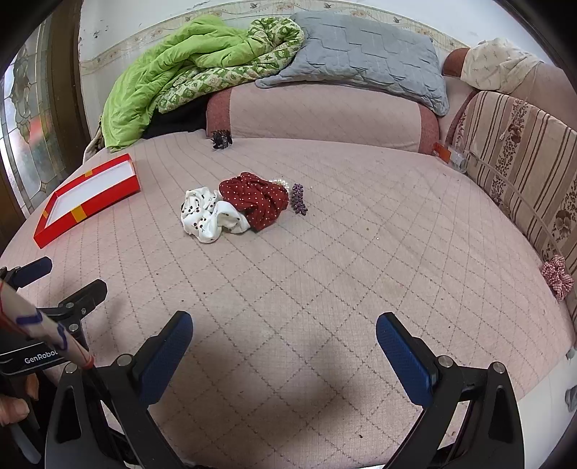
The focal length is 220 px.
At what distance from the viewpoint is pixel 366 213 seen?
31.1 cm

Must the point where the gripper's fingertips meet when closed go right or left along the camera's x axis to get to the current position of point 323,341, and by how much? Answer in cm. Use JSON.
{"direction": "right", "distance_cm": 3.1}

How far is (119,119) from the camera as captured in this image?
513mm

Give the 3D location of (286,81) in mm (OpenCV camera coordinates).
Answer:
(6, -511, 534)

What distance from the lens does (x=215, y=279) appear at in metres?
0.215

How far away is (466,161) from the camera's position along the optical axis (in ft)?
1.576

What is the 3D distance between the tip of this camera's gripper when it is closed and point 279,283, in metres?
0.086

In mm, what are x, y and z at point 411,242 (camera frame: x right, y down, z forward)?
(171, -9, 265)

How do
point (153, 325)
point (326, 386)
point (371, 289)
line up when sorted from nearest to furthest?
1. point (326, 386)
2. point (153, 325)
3. point (371, 289)

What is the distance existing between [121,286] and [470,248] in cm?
47.7

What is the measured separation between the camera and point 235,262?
233 mm

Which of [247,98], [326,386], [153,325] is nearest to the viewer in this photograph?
[326,386]

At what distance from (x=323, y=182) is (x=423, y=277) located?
9.38 inches

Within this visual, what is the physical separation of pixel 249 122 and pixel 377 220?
1.712 ft

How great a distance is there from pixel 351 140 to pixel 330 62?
0.268 m

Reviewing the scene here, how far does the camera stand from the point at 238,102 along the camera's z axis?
568mm

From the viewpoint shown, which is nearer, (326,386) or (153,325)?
(326,386)

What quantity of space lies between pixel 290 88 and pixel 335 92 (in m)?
0.138

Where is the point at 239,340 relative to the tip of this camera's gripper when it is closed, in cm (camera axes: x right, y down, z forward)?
(-3.8, 3.8, 3.8)

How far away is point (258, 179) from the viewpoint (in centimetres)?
27.5

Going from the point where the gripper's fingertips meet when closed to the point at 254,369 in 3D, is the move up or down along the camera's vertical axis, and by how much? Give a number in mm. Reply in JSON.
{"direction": "down", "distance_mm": 55}

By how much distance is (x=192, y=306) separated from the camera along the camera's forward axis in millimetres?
189

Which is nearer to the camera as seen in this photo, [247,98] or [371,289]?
[371,289]

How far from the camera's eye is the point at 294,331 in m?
0.176

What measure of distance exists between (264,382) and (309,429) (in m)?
0.051

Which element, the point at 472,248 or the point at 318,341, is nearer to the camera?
the point at 318,341

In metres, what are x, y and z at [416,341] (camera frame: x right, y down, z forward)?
(0.055, 0.039, 0.076)
